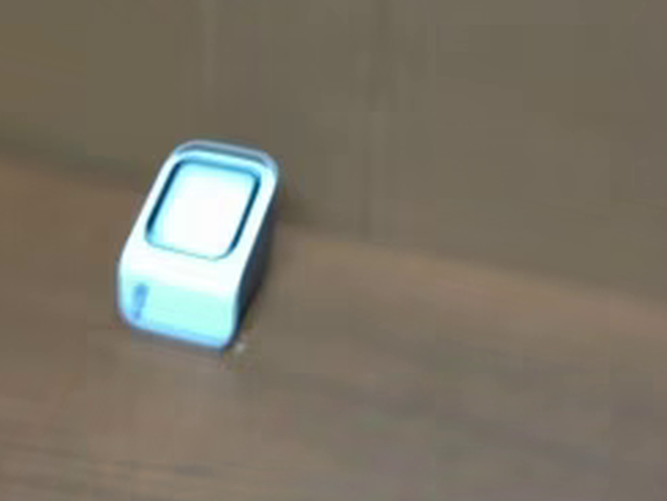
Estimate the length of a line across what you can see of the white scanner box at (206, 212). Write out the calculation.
True size ≈ 14.6 cm
Opposite edges: (172, 335), (225, 146)
Size in the image = √((225 - 172)² + (335 - 146)²) = 196 px
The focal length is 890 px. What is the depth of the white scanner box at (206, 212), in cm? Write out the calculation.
Distance from the camera = focal length · true size / size in the image = 890 · 14.6 / 196 = 66.3 cm
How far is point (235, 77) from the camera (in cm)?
71.0
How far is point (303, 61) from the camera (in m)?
0.677
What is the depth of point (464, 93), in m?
0.637
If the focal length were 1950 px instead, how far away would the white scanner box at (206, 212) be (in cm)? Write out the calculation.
Distance from the camera = focal length · true size / size in the image = 1950 · 14.6 / 196 = 145.3 cm
